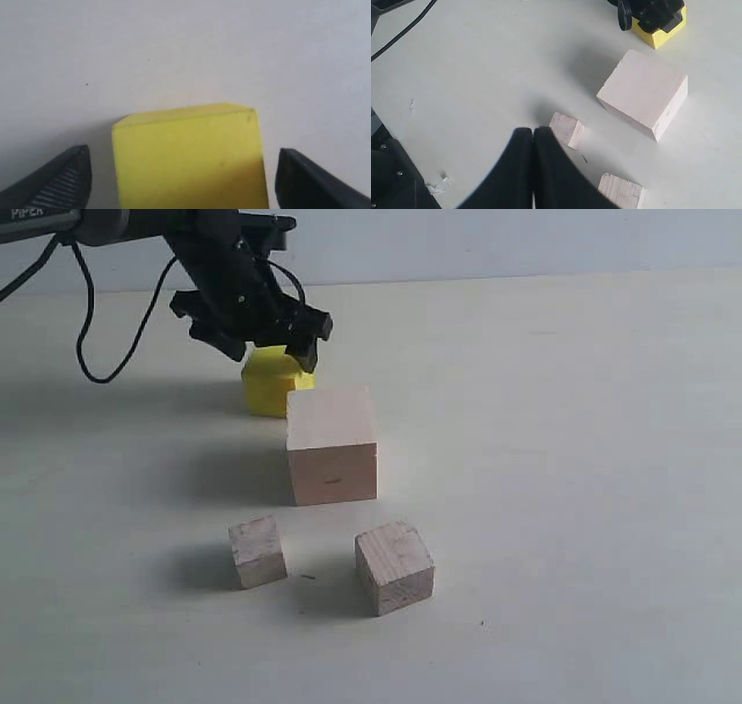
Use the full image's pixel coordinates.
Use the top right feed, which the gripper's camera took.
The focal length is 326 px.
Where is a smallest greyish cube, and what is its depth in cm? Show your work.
Pixel: (567, 129)
Endpoints: (550, 123), (580, 136)
Apparent span = sqrt((580 - 550)^2 + (136 - 123)^2) = 33 px
Actual span: about 4.9 cm
Distance from the camera = focal length * actual span / apparent span = 326 * 4.9 / 33 = 48.4 cm
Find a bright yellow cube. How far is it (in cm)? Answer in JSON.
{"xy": [663, 32], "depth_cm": 47.7}
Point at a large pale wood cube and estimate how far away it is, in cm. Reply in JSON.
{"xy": [642, 93], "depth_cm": 41.0}
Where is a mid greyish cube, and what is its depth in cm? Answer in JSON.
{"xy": [621, 193], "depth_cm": 40.4}
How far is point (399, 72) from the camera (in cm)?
73.8
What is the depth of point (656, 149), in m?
0.453
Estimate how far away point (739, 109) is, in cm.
43.1
